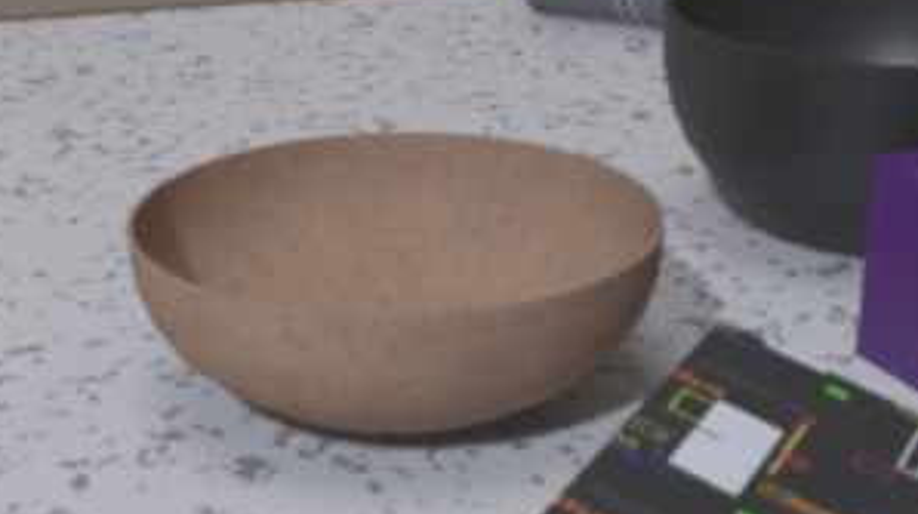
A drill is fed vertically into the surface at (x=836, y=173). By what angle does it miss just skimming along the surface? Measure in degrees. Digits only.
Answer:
22
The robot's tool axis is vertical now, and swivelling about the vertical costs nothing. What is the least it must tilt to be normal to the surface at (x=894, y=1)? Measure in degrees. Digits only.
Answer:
86
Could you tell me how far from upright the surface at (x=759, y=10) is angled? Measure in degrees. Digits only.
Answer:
5
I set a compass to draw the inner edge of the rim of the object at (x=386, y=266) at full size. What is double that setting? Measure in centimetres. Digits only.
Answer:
13.0
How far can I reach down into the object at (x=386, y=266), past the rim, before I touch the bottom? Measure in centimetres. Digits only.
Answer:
4.4
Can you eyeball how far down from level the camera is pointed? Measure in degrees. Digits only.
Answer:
21
